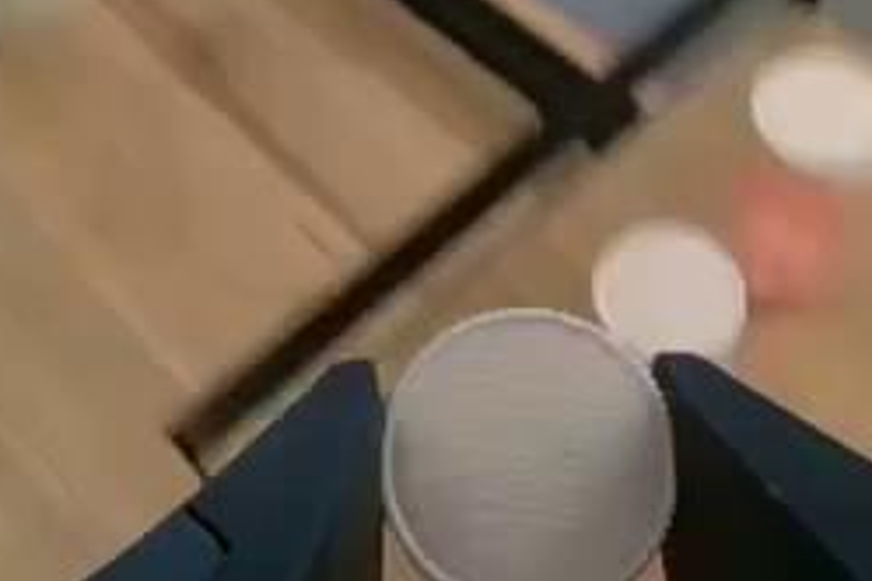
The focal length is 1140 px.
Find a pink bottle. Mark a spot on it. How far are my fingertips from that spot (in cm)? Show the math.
Where the fingertips would meet: at (528, 407), depth ~ 10.9 cm
Pink bottle: at (821, 89), depth ~ 21.6 cm
Forward = object depth - fingertip depth = 21.6 - 10.9 = 10.7 cm
Right of the fingertips ~ 6.6 cm
Down from the fingertips ~ -4.2 cm
Distance = sqrt(forward**2 + right**2 + down**2) = sqrt(10.7**2 + 6.6**2 + (-4.2)**2) = 13.3 cm
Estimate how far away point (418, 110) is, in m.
0.485
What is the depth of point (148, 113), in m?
0.496
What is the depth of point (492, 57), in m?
0.492
